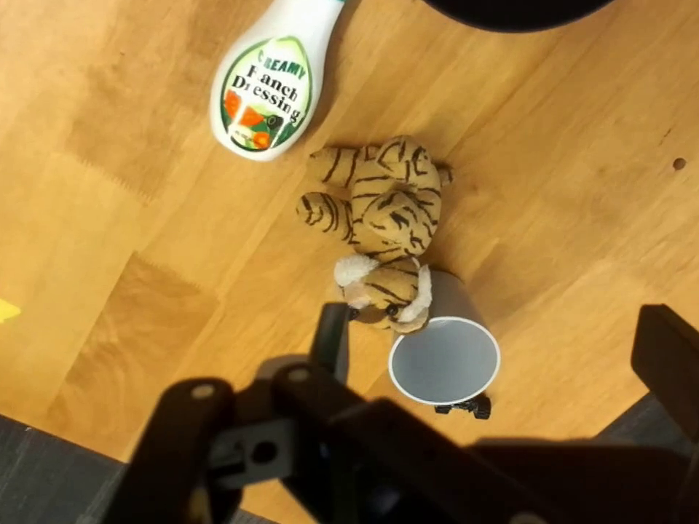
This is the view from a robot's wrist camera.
Range to point (74,378) (cm)? A rough figure will do. approximately 50 centimeters
Straight-line distance, point (74,378) to point (270,22) (cm)? A rough figure will do. approximately 36 centimeters
How much distance separates the camera from point (418,410) (cm)? A rough figure will do. approximately 51 centimeters
dist point (418,410) to point (243,300) (cm)? A rough figure will do. approximately 20 centimeters
